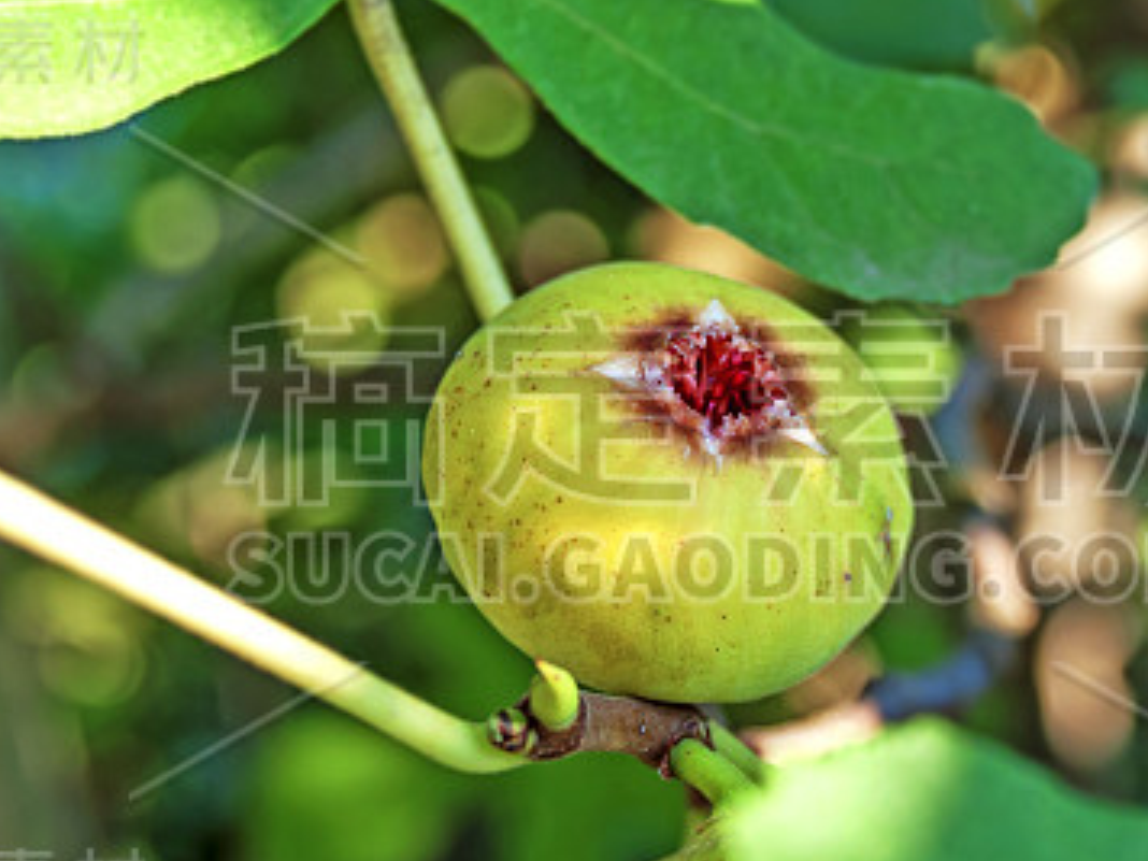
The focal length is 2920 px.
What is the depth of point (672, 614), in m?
0.267
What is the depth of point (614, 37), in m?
0.325
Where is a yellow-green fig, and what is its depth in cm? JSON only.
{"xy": [669, 485], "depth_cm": 26.6}
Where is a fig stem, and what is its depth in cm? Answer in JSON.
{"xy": [127, 569], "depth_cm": 26.0}
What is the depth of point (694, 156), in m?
0.318
